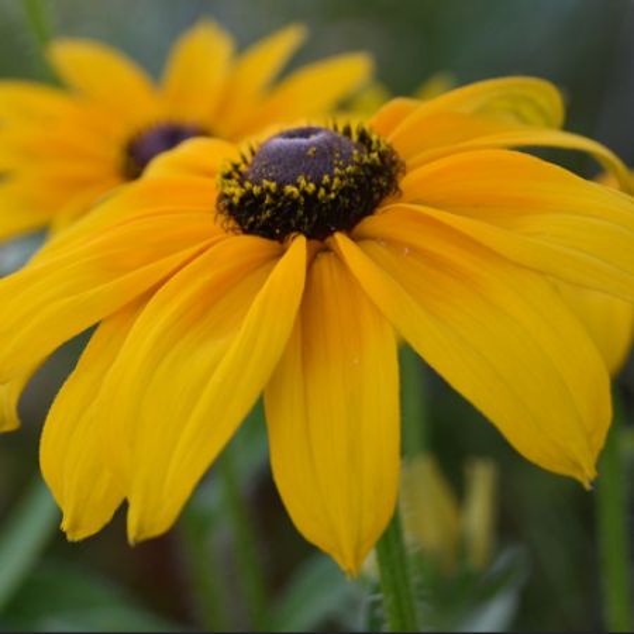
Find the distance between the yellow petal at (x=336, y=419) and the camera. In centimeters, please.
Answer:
approx. 18.8 centimeters
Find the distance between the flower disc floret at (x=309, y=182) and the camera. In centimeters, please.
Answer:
approx. 21.2 centimeters
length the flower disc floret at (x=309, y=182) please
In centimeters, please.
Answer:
approx. 2.1 centimeters
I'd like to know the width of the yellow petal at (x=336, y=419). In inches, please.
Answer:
approx. 0.5 inches
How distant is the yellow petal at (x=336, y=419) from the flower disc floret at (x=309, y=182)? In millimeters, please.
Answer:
approx. 35 millimeters
